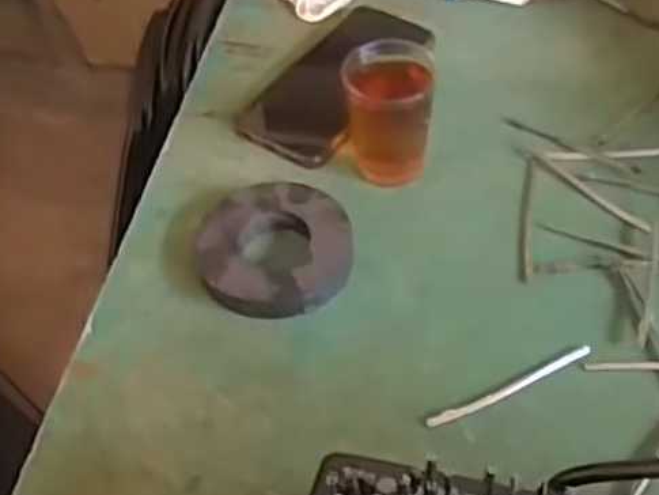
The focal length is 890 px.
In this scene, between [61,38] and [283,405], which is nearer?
[283,405]

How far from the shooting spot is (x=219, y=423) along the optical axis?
1.629 feet

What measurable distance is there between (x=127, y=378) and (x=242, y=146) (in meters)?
0.192

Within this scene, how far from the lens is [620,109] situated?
0.634 m

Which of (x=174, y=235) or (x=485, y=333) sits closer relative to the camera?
(x=485, y=333)

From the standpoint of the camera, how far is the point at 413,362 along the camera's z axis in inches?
20.04

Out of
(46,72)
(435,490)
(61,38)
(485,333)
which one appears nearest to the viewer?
(435,490)

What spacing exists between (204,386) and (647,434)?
248 millimetres

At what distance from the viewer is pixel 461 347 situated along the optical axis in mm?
513

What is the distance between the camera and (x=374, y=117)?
22.03 inches

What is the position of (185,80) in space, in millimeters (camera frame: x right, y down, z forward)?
(-109, -126, 680)

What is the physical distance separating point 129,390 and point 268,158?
0.194m

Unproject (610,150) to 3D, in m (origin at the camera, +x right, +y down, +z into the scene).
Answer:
(0.193, -0.067, 0.602)

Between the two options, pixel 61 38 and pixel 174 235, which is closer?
pixel 174 235

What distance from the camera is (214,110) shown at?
660 mm

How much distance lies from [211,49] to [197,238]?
198 millimetres

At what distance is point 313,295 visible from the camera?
53.5 cm

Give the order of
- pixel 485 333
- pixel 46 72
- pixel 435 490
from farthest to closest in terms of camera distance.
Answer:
1. pixel 46 72
2. pixel 485 333
3. pixel 435 490

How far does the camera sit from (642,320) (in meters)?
0.509

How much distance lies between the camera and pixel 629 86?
64.5 cm

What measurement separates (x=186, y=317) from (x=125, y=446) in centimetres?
8.9

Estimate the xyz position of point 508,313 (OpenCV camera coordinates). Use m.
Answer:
(0.107, 0.039, 0.525)

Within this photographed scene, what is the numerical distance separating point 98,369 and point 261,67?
0.913 ft
